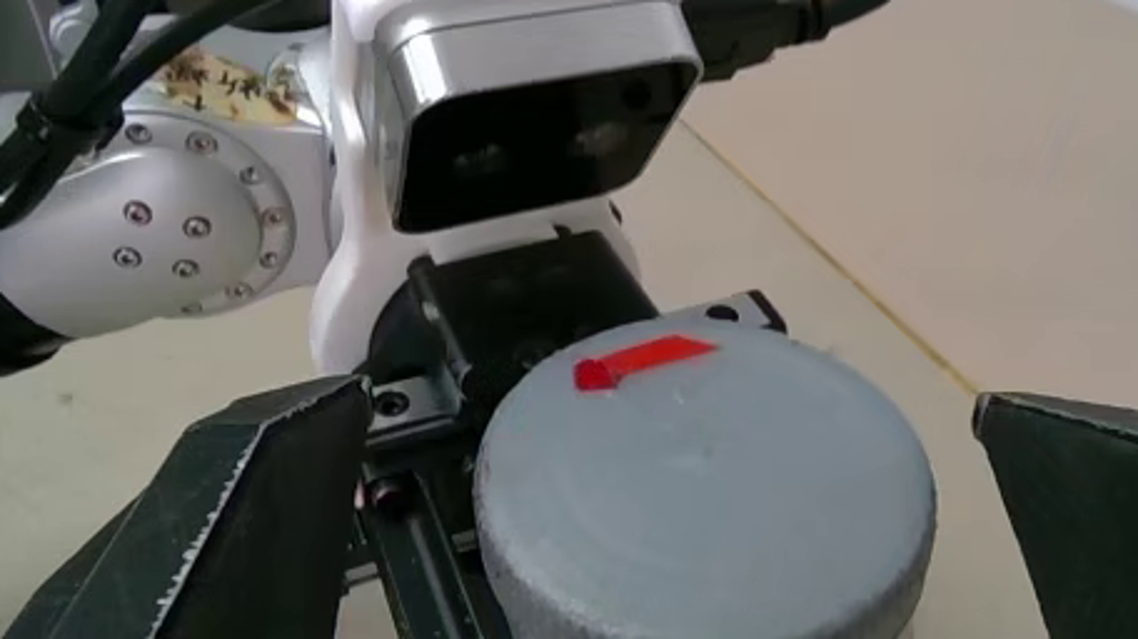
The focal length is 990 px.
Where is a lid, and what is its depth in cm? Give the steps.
Pixel: (705, 500)
Opposite edges: (477, 514), (932, 514)
Span in pixels = 932 - 477 = 455 px
True span ≈ 4.6 cm
Distance = focal length × true span / span in pixels = 990 × 4.6 / 455 = 10.0 cm
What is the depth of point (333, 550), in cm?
8.8
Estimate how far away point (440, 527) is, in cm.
13.9
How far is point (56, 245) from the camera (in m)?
0.227
